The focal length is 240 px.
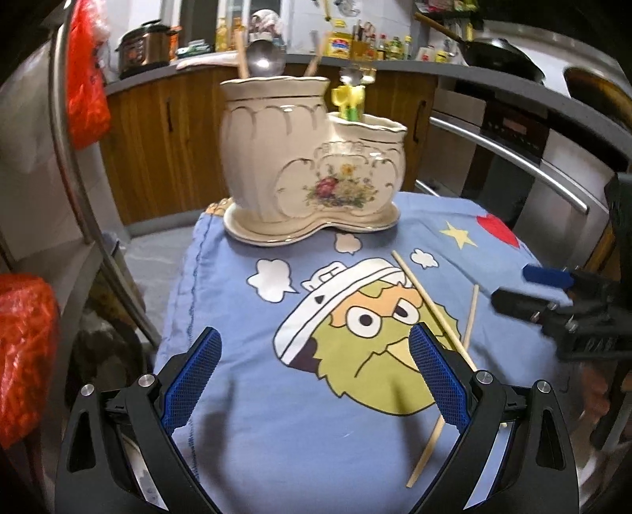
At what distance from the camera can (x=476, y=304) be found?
0.191m

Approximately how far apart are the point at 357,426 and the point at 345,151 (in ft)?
0.649

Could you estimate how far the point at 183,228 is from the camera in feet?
3.608

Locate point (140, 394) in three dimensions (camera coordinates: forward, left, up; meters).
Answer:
(0.055, 0.057, -0.043)

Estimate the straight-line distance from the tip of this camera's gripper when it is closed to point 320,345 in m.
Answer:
0.036

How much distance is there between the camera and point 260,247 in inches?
8.86

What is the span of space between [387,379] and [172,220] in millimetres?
1224

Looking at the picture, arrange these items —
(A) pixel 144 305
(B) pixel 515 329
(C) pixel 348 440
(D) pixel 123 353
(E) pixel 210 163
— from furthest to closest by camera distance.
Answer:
(E) pixel 210 163 > (A) pixel 144 305 > (D) pixel 123 353 > (B) pixel 515 329 > (C) pixel 348 440

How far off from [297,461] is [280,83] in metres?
0.228

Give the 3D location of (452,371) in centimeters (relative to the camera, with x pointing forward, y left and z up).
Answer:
(7.2, -4.9, -4.0)

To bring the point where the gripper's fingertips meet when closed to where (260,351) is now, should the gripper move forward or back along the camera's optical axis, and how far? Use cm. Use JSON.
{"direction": "forward", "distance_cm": 2.0}

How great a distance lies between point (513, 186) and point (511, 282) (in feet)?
1.183

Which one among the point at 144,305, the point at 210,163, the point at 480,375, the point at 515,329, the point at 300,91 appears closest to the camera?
the point at 480,375

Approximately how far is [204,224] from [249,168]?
4.31 inches

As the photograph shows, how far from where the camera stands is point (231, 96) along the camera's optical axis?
0.140m

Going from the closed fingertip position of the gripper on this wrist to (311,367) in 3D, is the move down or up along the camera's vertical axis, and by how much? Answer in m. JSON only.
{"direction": "down", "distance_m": 0.033}

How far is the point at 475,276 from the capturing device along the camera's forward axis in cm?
21.9

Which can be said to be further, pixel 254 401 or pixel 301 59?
pixel 301 59

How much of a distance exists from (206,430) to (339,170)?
209 mm

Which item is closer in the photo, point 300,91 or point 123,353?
point 300,91

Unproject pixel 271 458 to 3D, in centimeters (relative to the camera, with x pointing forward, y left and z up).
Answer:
(9.9, 2.5, -10.6)

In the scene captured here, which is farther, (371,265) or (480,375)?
(371,265)

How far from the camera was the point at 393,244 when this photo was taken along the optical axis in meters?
0.252

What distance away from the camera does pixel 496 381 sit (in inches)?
2.39

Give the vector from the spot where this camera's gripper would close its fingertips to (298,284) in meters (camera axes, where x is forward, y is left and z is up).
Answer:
(0.069, 0.015, 0.016)

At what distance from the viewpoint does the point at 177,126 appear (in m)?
0.770

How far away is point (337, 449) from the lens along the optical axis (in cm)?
10.6
